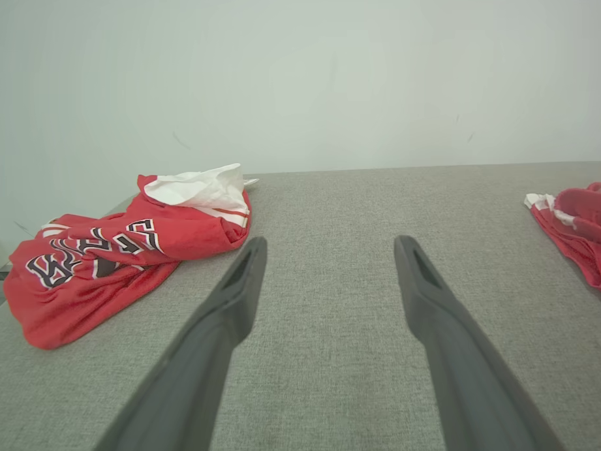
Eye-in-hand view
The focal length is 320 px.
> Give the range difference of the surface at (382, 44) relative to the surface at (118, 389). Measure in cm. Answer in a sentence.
Depth difference is 34.0 centimetres.
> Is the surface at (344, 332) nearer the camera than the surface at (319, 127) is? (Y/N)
Y
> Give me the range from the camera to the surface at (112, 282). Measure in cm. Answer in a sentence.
The camera is 26.8 centimetres from the surface at (112, 282).
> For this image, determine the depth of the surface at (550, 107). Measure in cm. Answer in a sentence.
Its depth is about 56.5 centimetres.
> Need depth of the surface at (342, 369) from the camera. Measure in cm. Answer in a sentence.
I'd estimate 20.1 centimetres.
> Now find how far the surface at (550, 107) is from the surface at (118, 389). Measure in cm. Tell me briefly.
Estimated: 77.4 centimetres.
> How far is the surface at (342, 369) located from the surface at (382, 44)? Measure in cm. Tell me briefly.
Just about 55.2 centimetres.
